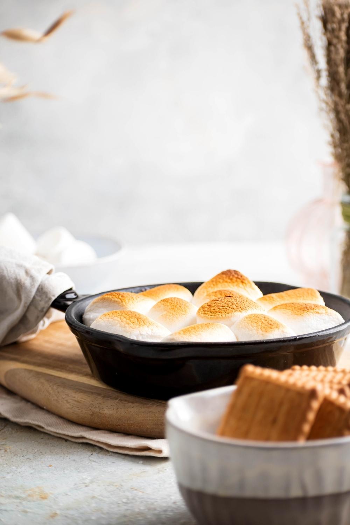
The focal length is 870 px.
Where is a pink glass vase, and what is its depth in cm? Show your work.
Location: (316, 234)
Endpoints: (305, 285), (329, 162)
Apparent size = √((329 - 305)² + (285 - 162)²) = 125 px
Physical size ≈ 12.4 cm
Distance from the camera = focal length · physical size / apparent size = 870 · 12.4 / 125 = 86.3 cm
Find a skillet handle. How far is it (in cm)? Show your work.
Location: (65, 300)
Endpoints: (51, 307), (85, 295)
Apparent size = √((85 - 51)² + (307 - 295)²) = 36 px
Physical size ≈ 2.4 cm
Distance from the camera = focal length · physical size / apparent size = 870 · 2.4 / 36 = 58.0 cm
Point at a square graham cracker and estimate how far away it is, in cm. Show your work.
Location: (271, 407)
Endpoints: (223, 415), (321, 400)
Apparent size = √((321 - 223)² + (415 - 400)²) = 99 px
Physical size ≈ 4.4 cm
Distance from the camera = focal length · physical size / apparent size = 870 · 4.4 / 99 = 38.7 cm
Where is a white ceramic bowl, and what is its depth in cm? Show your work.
Location: (96, 267)
Endpoints: (75, 289), (117, 241)
Apparent size = √((117 - 75)² + (289 - 241)²) = 64 px
Physical size ≈ 5.2 cm
Distance from the camera = focal length · physical size / apparent size = 870 · 5.2 / 64 = 70.7 cm
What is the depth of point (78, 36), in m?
1.211
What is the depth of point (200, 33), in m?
1.228
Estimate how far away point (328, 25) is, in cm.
70.8
